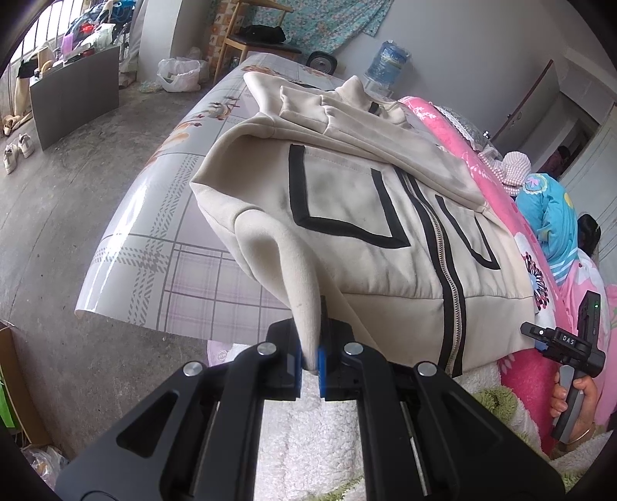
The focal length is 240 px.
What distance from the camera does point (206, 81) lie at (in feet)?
4.280

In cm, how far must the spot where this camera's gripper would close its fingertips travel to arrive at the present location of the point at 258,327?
3.6

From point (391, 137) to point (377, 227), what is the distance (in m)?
0.255

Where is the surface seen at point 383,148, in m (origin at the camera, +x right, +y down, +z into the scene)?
(0.106, -0.140, 0.310)

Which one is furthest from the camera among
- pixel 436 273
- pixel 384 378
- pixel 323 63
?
pixel 323 63

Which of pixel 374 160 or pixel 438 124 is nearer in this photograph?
pixel 374 160

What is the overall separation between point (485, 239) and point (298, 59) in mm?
1937

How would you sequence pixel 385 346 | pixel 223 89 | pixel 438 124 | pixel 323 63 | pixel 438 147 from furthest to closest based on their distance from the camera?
pixel 323 63
pixel 438 124
pixel 438 147
pixel 223 89
pixel 385 346

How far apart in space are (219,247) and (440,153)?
49.2 centimetres

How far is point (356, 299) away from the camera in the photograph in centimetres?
16.6

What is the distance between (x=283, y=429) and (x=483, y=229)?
43.8cm

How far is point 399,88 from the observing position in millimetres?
1762

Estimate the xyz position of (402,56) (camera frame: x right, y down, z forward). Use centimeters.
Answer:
(74.6, -152.3, 134.6)

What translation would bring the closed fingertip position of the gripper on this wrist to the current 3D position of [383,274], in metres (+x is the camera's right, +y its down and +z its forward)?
(0.058, -0.012, 0.049)

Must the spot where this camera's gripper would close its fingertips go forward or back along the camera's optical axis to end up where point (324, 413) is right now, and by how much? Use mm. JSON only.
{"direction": "forward", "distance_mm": 23}

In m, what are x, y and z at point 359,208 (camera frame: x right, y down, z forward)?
(0.050, -0.038, 0.233)

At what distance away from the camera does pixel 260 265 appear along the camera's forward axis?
124mm

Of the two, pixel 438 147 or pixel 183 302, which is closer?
pixel 183 302

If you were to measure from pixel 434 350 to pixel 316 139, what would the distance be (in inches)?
10.39

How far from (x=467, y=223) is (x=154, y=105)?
1528mm

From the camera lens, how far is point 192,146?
0.658ft

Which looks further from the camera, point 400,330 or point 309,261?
point 400,330

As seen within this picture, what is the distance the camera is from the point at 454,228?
288mm

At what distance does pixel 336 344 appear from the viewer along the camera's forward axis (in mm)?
84

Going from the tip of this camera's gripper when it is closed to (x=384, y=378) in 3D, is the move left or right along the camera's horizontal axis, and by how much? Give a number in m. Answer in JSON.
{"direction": "right", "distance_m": 0.023}

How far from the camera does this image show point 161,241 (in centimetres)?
14.2

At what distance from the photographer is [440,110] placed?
800 millimetres
